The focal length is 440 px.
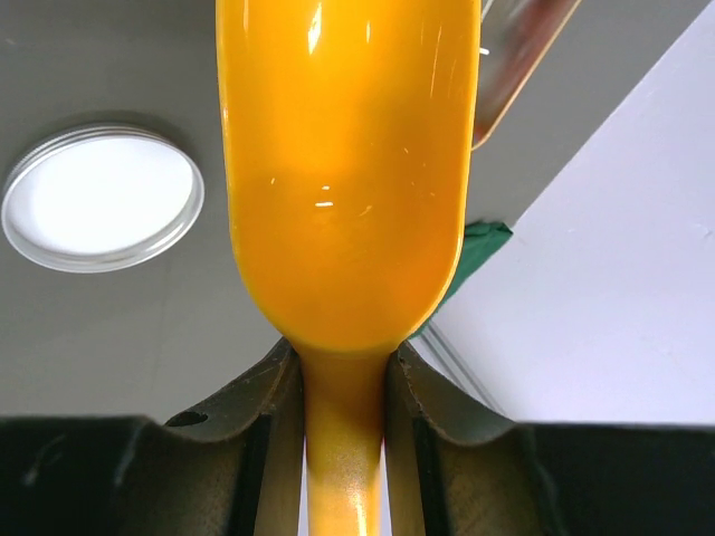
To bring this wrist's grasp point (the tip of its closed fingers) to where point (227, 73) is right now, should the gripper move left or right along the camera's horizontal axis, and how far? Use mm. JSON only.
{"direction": "left", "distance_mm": 25}

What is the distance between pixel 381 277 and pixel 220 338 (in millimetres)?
318

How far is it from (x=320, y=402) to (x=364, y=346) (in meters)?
0.020

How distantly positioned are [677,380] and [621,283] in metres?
0.137

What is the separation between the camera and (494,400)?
769mm

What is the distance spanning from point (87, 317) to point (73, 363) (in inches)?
1.98

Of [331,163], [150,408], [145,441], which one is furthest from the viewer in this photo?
[150,408]

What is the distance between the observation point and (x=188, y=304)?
1.043 feet

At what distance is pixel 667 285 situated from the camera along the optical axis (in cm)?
53.0

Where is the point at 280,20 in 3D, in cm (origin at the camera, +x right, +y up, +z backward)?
(-1.5, 5.1, -8.8)

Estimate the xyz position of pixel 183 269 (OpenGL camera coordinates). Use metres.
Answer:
(-0.113, 0.001, -0.284)

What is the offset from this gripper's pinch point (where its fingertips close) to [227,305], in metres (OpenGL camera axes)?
(-0.101, -0.007, -0.204)

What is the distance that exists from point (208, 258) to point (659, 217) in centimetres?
51.9

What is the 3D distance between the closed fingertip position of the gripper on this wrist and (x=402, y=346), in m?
0.035

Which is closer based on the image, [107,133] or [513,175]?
[107,133]

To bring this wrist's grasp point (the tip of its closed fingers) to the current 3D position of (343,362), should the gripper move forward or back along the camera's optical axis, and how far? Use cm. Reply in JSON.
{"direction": "back", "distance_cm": 3.8}

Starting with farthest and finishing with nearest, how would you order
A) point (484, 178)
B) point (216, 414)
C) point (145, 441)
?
point (484, 178) > point (216, 414) > point (145, 441)

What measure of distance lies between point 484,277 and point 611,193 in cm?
23.5

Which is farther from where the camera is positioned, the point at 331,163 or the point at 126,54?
the point at 126,54

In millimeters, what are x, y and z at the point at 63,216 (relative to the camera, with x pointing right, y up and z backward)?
(-135, 26, -199)

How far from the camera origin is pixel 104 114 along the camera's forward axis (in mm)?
177

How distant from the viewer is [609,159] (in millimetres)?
543

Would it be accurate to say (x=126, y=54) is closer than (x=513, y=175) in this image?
Yes

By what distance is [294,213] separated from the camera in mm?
101

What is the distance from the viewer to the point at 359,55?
0.089 metres

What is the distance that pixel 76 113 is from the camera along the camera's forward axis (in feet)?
0.559

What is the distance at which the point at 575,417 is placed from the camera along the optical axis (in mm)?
661
